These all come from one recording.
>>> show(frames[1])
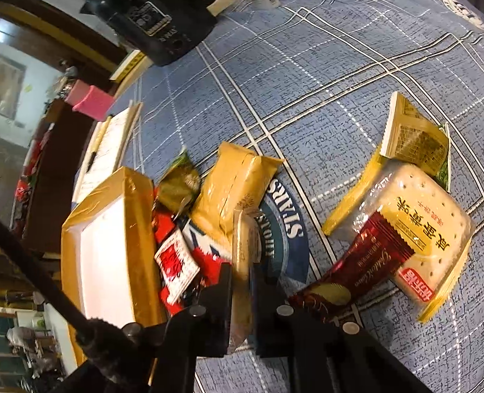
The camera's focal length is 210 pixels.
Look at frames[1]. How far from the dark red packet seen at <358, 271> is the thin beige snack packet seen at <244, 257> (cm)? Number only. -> 6.5
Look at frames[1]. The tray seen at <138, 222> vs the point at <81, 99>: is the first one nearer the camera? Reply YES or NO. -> YES.
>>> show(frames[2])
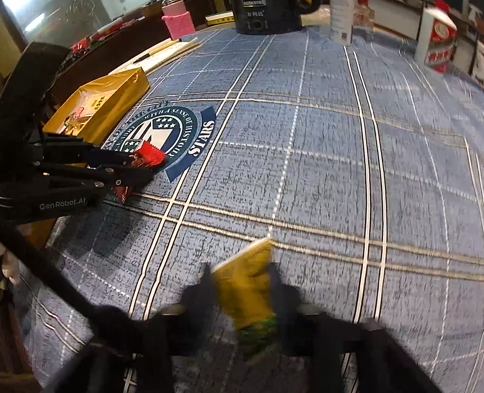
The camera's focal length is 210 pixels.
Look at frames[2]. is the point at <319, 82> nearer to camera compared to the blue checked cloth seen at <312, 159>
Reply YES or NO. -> NO.
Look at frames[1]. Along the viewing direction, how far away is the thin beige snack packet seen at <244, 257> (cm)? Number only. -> 12.0
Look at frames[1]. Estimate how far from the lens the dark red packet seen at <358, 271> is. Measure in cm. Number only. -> 10.0
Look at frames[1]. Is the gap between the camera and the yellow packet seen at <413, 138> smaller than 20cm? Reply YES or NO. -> YES.
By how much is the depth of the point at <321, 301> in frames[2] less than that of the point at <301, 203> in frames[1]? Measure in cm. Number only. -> 3.6
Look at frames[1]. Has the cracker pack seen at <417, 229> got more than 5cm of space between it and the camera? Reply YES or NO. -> YES.
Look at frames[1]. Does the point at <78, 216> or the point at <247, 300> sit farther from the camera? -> point at <78, 216>
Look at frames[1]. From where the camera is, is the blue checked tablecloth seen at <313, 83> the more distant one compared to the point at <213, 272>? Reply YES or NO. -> YES.
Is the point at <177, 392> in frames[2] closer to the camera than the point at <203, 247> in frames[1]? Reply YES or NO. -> YES.
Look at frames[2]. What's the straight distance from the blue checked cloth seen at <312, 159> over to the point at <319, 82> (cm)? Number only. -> 13.4
